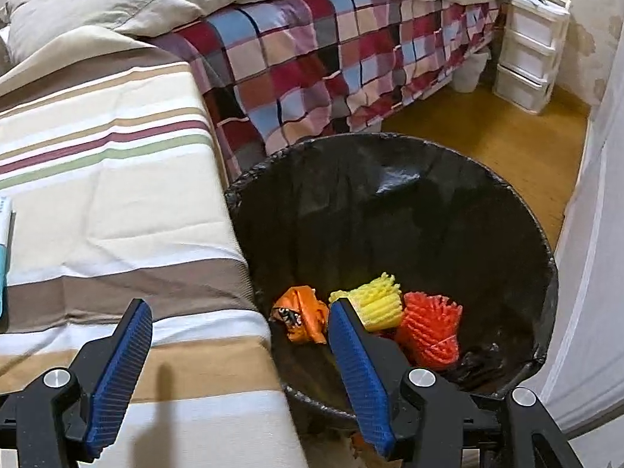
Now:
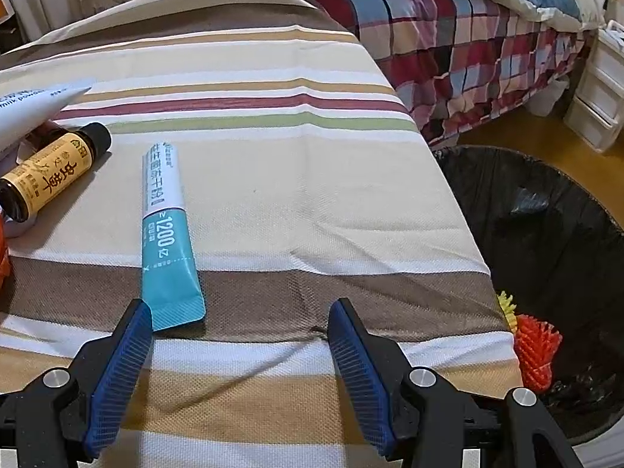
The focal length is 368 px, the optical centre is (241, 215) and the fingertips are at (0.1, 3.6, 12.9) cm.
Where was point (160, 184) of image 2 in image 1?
out of view
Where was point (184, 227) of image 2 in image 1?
[2, 256]
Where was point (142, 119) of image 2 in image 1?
out of view
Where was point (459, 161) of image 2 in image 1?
[306, 155]
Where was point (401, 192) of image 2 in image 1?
[161, 200]
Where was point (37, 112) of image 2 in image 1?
out of view
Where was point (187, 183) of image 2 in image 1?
[16, 223]
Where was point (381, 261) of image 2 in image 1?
[127, 261]
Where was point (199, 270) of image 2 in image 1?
[7, 285]
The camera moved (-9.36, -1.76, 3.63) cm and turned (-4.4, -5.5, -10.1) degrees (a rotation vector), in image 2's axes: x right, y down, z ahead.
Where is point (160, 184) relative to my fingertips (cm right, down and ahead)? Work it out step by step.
Same point in image 1: out of view, so can't triangulate
Depth ≈ 15.9 cm
Right of the camera = (x - centre x) × depth / focal length = (160 - 241) × 15.9 / 368 = -3.5 cm
Down from the camera = (y - centre y) × depth / focal length = (184 - 215) × 15.9 / 368 = -1.3 cm
From the fingertips = (right, down, depth) - fingertips = (-3.5, -1.3, 15.9) - (0.1, 3.6, 12.9) = (-3.6, -4.9, 3.0) cm
If I closed now, would that point be between the fingertips? no
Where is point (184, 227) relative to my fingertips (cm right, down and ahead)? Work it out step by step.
Same point in image 1: (2, 256)
Lens distortion: too large to triangulate
Depth ≈ 14.6 cm
Right of the camera = (x - centre x) × depth / focal length = (184 - 241) × 14.6 / 368 = -2.3 cm
Down from the camera = (y - centre y) × depth / focal length = (227 - 215) × 14.6 / 368 = 0.5 cm
From the fingertips = (right, down, depth) - fingertips = (-2.3, 0.5, 14.6) - (0.1, 3.6, 12.9) = (-2.4, -3.1, 1.7) cm
If I closed now, would that point be between the fingertips? no
